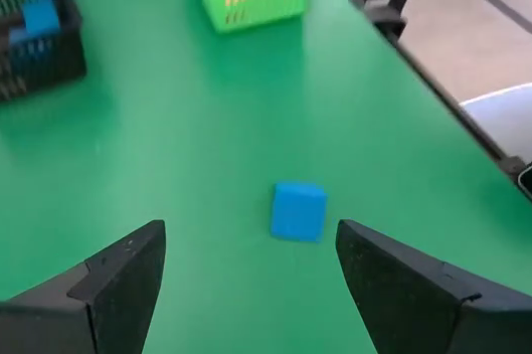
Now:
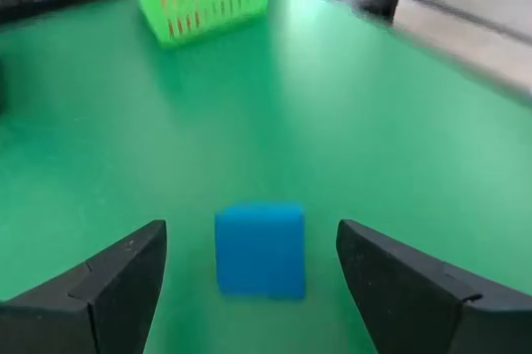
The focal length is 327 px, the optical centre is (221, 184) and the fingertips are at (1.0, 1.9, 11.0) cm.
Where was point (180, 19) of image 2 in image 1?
[237, 12]
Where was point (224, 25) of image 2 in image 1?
[271, 20]
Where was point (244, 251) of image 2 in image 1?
[284, 213]
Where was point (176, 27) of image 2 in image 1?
[232, 18]
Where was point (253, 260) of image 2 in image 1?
[289, 219]
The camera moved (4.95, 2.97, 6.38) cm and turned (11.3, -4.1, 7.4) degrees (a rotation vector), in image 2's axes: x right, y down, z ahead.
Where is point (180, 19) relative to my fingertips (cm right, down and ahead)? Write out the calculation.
Same point in image 1: (237, 12)
Lens distortion: small
Without the rotation = (237, 12) rotated by (-11.3, 4.1, -7.4) degrees = (242, 85)
Parallax in y = 85 - 19 = 66 px
Pixels from centre = 85 - 184 = -99 px
Depth = (focal length * move down - pixels from centre * move ahead) / parallax = (327 * 2.97 - (-99) * 6.38) / 66 = (971.19 - (-631.62)) / 66 = 1602.81 / 66 = 24.3 cm
Right of the camera = (x - centre x) * depth / focal length = (180 - 221) * 24.3 / 327 = -3.0 cm
Down from the camera = (y - centre y) * depth / focal length = (19 - 184) * 24.3 / 327 = -12.3 cm
From the fingertips = (right, down, depth) - fingertips = (-3.0, -12.3, 24.3) - (1.0, 1.9, 11.0) = (-4.0, -14.2, 13.3) cm
Between the fingers? no
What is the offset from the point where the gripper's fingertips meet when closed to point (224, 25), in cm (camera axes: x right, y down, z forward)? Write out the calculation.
Same point in image 1: (271, 20)
Lens distortion: small
Without the rotation = (271, 20) rotated by (-11.3, 4.1, -7.4) degrees = (274, 87)
Parallax in y = 87 - 25 = 62 px
Pixels from centre = 87 - 184 = -97 px
Depth = (focal length * move down - pixels from centre * move ahead) / parallax = (327 * 2.97 - (-97) * 6.38) / 62 = (971.19 - (-618.86)) / 62 = 1590.05 / 62 = 25.6 cm
Right of the camera = (x - centre x) * depth / focal length = (224 - 221) * 25.6 / 327 = 0.2 cm
Down from the camera = (y - centre y) * depth / focal length = (25 - 184) * 25.6 / 327 = -12.4 cm
From the fingertips = (right, down, depth) - fingertips = (0.2, -12.4, 25.6) - (1.0, 1.9, 11.0) = (-0.8, -14.3, 14.6) cm
Between the fingers? no
